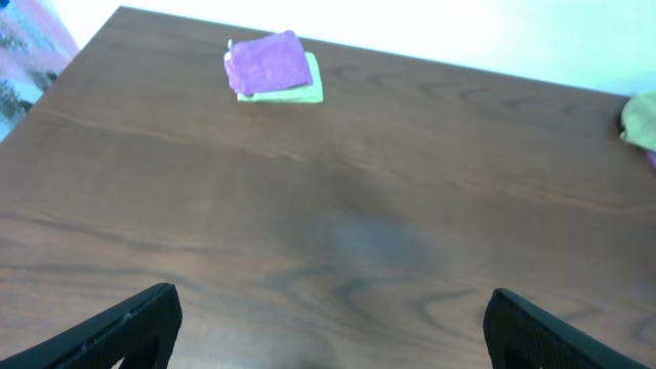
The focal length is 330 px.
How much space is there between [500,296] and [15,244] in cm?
63.0

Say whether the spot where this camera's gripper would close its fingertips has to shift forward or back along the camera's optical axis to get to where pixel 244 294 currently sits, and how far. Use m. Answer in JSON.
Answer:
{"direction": "forward", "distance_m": 0.372}

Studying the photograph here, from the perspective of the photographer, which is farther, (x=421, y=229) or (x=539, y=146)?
(x=539, y=146)

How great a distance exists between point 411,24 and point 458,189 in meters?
0.408

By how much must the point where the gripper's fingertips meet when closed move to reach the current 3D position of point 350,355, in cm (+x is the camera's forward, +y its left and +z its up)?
(34.4, -2.6, -19.2)

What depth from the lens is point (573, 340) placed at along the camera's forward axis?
0.212 ft

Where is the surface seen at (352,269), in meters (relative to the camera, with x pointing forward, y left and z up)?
(0.501, -0.032, -0.127)

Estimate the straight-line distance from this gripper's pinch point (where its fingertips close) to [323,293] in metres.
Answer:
0.402

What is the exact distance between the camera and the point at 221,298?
461 millimetres

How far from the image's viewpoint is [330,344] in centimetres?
44.4

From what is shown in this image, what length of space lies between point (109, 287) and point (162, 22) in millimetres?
610

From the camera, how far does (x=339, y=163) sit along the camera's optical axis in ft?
1.967

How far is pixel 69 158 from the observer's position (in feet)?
1.812

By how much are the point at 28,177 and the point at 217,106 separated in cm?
32.3

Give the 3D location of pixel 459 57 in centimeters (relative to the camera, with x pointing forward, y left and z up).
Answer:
(80.1, -31.2, 30.7)

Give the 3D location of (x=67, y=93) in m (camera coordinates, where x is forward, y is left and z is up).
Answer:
(0.624, 0.500, 0.173)

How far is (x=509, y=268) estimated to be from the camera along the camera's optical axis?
52.6 cm

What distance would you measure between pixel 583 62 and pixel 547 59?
8.1 centimetres

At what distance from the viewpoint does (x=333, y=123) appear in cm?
64.9

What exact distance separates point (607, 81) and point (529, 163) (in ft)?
1.269

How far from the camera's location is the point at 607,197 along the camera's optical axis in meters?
0.621

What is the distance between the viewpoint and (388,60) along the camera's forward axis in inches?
30.20

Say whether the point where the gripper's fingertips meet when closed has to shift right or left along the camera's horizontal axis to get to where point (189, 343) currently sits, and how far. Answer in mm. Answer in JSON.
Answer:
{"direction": "left", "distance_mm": 183}

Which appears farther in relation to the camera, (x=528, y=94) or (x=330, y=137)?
(x=528, y=94)

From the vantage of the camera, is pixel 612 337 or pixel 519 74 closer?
pixel 612 337

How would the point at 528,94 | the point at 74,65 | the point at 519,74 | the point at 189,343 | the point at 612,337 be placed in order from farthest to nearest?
the point at 519,74
the point at 528,94
the point at 74,65
the point at 612,337
the point at 189,343

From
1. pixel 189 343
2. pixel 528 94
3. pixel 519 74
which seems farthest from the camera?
pixel 519 74
